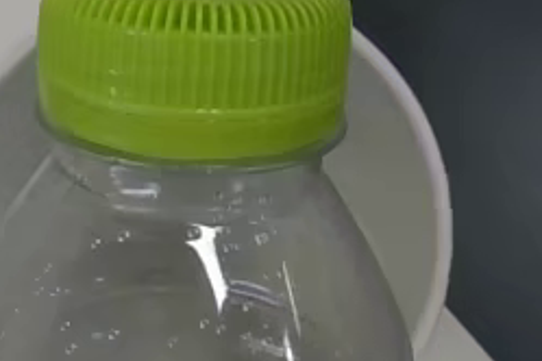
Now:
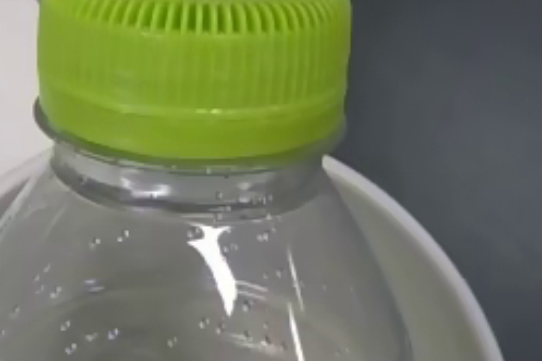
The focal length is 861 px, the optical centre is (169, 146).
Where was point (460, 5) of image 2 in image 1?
out of view
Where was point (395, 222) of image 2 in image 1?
[364, 59]
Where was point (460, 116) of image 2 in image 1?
[534, 92]
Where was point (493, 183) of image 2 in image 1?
out of view
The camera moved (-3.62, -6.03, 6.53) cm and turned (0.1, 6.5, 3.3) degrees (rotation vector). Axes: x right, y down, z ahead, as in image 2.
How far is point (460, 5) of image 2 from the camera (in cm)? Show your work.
In image 1: out of view, so can't triangulate
Depth ≈ 129.4 cm
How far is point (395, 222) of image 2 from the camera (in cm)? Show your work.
In image 1: (364, 59)
Lens distortion: small
Without the rotation = (364, 59) rotated by (-0.1, -6.5, -3.3) degrees = (258, 54)
Disparity in y = 54 - 222 = -168 px
Pixels from centre = 54 - 146 = -92 px
Depth = (focal length · move down - pixels from centre · move ahead) / disparity = (861 · (-6.03) - (-92) · 6.53) / (-168) = (-5191.83 - (-600.76)) / (-168) = -4591.07 / (-168) = 27.3 cm
